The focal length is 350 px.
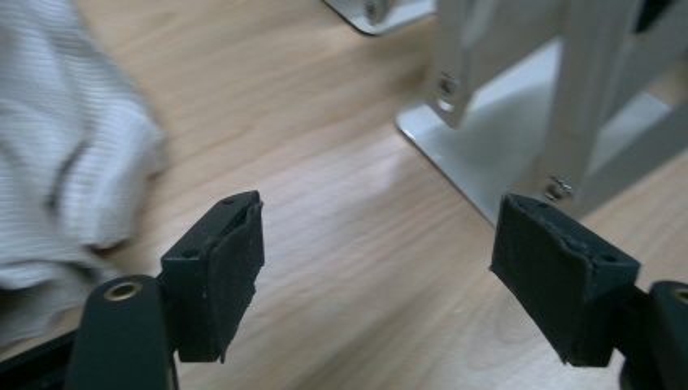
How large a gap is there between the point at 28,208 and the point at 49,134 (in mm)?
37

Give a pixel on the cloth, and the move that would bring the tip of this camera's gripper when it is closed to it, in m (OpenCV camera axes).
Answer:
(65, 163), offset (-0.112, -0.018, 0.015)

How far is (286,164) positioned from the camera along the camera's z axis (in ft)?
0.494

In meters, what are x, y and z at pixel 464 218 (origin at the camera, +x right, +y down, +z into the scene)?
(0.050, 0.010, 0.145)

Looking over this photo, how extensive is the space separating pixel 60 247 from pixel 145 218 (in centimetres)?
3.8

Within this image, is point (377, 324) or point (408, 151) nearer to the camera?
point (377, 324)

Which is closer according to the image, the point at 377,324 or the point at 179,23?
the point at 377,324

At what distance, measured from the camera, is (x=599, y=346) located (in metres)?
0.064

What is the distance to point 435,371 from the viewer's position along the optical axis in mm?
116

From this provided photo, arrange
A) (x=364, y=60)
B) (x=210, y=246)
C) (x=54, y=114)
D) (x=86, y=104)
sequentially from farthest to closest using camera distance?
(x=364, y=60)
(x=86, y=104)
(x=54, y=114)
(x=210, y=246)

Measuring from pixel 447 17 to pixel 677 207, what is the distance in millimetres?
139

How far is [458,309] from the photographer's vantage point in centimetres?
12.6

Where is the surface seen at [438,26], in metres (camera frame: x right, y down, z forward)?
(0.032, -0.056, 0.118)

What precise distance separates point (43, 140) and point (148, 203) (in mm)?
41

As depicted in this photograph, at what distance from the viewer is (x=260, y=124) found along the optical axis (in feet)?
0.526

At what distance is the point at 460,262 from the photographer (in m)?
0.135

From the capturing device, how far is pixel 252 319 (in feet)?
0.390

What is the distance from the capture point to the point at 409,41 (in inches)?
7.82
